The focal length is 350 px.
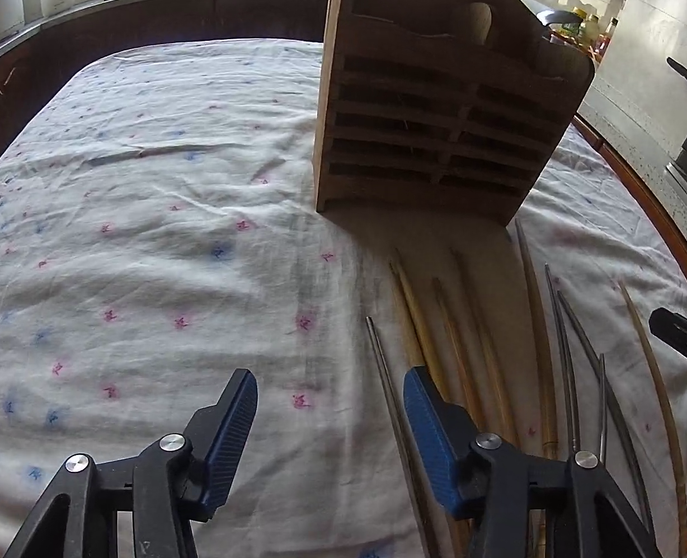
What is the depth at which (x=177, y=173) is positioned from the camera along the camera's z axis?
20.7 centimetres

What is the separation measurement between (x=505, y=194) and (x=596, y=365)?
12.8 cm

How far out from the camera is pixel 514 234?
0.751 ft

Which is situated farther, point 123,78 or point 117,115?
point 123,78

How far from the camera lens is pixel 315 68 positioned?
354mm

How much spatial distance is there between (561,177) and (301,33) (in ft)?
3.557

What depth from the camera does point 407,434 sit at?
13.4 centimetres

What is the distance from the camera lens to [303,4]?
35.23 inches

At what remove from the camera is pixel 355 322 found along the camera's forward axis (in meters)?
0.162

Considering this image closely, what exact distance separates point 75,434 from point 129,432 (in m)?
0.029

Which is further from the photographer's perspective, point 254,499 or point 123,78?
point 123,78

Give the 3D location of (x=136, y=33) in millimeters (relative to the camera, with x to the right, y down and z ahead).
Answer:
(-715, -871, 813)

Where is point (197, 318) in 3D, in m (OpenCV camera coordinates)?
(-0.067, 0.018, 0.149)

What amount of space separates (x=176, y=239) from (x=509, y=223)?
0.741 feet

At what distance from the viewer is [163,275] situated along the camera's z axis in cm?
15.9

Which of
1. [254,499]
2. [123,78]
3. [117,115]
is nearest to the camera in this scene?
[254,499]

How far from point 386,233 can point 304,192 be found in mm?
58

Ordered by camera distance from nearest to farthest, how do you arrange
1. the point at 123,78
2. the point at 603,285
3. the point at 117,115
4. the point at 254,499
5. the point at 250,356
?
the point at 254,499 < the point at 250,356 < the point at 603,285 < the point at 117,115 < the point at 123,78

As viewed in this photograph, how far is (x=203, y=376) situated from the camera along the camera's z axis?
134mm

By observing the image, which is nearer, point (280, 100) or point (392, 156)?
point (392, 156)

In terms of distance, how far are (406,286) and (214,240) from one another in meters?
0.106

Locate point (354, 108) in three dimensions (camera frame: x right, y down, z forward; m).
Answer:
(0.006, -0.083, 0.154)

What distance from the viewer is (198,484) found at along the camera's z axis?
0.213ft
